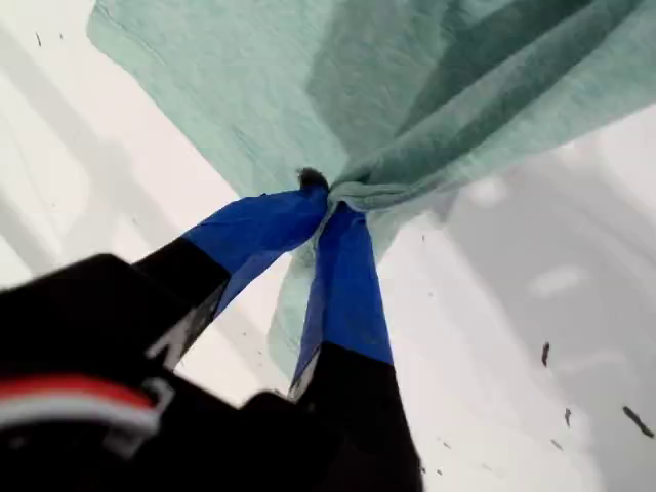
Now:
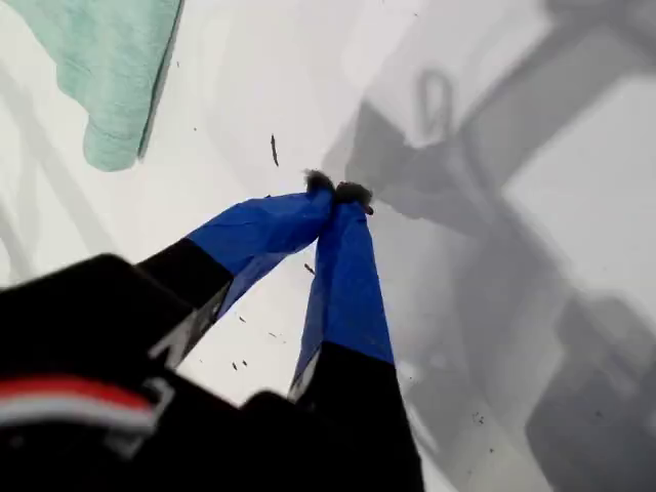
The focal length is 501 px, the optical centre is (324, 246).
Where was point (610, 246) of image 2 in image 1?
out of view
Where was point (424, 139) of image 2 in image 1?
out of view
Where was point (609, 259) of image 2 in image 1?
out of view
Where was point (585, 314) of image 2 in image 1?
out of view
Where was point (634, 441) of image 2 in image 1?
out of view
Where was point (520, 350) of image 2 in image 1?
out of view
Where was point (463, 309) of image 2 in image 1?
out of view
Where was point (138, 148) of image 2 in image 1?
hidden
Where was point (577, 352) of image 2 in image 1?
out of view
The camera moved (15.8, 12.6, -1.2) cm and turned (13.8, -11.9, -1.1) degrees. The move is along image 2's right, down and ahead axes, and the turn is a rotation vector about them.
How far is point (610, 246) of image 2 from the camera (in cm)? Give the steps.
Match in image 1: out of view, so can't triangulate
Depth by eye ~ 12.9 cm
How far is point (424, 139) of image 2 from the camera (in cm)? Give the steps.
Match in image 1: out of view, so can't triangulate
Depth by eye ~ 14.9 cm
